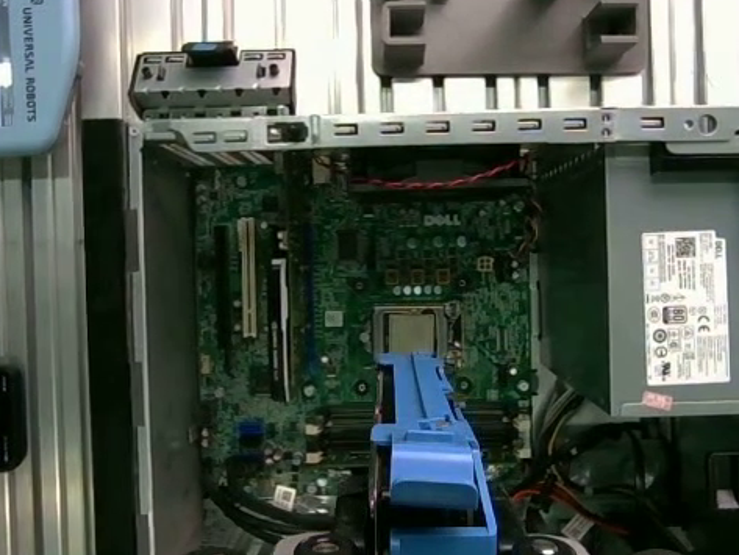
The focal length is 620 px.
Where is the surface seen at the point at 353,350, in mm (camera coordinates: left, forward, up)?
(11, 453, -53)

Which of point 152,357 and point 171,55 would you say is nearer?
point 152,357

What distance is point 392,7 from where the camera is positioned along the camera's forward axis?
0.417 m

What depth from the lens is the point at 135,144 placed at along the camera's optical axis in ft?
0.995

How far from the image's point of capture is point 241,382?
0.457 metres

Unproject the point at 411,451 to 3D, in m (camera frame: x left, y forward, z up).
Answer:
(-0.009, 0.133, -0.037)

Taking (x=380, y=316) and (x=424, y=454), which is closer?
(x=424, y=454)

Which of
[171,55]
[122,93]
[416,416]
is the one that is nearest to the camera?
[416,416]

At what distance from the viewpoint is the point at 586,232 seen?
341 mm

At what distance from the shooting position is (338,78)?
18.24 inches

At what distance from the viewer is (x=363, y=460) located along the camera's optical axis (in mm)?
441

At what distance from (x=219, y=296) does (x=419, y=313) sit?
0.477 ft

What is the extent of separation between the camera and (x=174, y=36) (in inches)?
18.37

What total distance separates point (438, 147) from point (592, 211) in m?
0.094

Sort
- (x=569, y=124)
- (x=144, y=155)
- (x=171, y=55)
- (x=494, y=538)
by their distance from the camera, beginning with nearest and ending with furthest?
1. (x=494, y=538)
2. (x=569, y=124)
3. (x=144, y=155)
4. (x=171, y=55)

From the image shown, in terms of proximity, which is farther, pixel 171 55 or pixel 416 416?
pixel 171 55

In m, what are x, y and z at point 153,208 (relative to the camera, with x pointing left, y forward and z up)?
(0.114, 0.330, 0.037)

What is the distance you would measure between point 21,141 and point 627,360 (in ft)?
1.364

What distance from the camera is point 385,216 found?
45.0 cm

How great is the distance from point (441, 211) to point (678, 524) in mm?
282

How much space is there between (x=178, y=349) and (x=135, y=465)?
0.102 m

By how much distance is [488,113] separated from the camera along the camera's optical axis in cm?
29.1

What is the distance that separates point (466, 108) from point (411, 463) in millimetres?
377
